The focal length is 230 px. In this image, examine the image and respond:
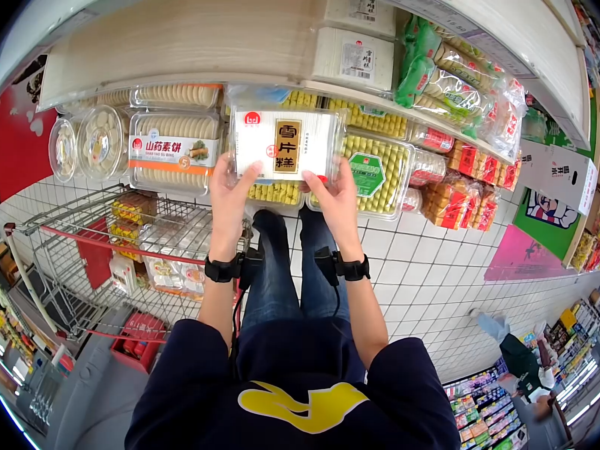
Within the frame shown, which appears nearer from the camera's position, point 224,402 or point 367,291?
point 224,402

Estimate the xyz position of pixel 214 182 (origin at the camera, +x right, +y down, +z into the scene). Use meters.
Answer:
(-0.123, -0.060, 0.311)

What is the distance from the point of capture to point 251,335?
51.4 centimetres

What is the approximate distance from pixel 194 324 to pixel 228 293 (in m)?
0.087

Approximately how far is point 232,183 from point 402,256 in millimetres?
1401

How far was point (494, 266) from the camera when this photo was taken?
1532mm

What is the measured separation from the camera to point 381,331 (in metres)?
0.374

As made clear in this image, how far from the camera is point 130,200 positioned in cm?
65.4

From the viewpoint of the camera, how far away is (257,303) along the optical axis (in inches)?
25.49

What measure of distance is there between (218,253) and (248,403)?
0.700 ft

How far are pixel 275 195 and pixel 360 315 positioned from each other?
13.73 inches

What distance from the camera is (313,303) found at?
62.7 cm

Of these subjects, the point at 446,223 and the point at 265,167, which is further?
the point at 446,223

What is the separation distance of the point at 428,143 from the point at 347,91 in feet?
1.093

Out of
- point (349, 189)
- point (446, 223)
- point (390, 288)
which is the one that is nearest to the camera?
point (349, 189)

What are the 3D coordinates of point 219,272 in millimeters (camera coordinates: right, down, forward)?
(-118, 70, 319)

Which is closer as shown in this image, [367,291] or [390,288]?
[367,291]

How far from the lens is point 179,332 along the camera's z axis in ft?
1.024

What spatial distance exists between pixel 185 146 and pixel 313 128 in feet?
1.080

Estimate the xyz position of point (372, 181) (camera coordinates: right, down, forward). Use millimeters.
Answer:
(164, -99, 498)

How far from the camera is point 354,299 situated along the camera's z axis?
0.386m

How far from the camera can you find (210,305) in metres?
0.342

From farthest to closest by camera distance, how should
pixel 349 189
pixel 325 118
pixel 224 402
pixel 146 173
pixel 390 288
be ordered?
1. pixel 390 288
2. pixel 146 173
3. pixel 349 189
4. pixel 325 118
5. pixel 224 402
